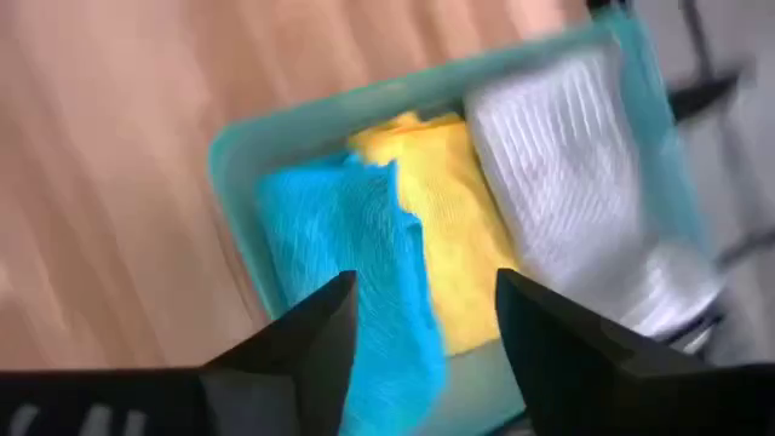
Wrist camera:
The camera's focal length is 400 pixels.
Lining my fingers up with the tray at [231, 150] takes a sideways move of 0.107m left.
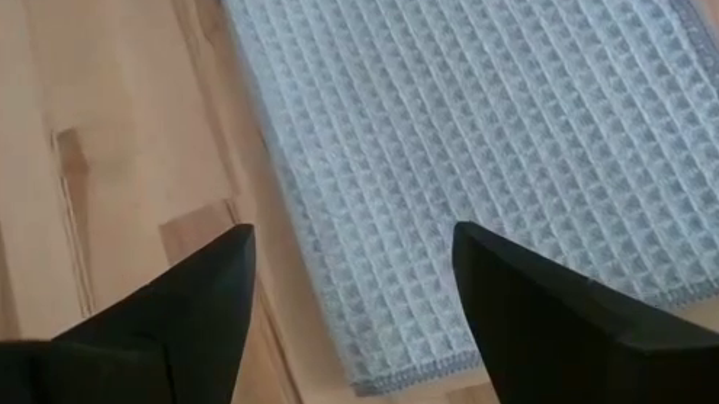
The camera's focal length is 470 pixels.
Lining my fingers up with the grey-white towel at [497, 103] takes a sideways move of 0.063m right.
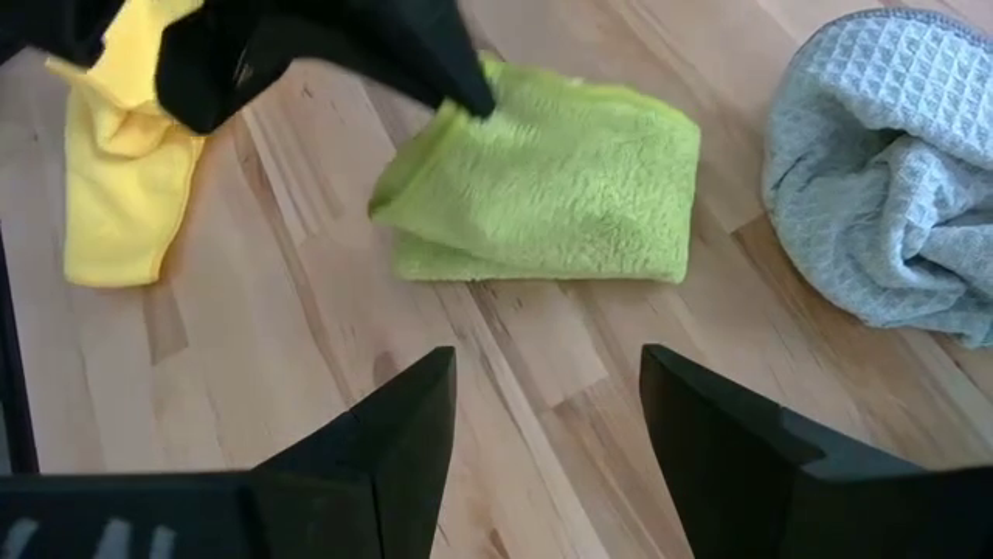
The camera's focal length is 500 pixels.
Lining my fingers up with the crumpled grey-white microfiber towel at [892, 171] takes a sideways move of 0.141m right.
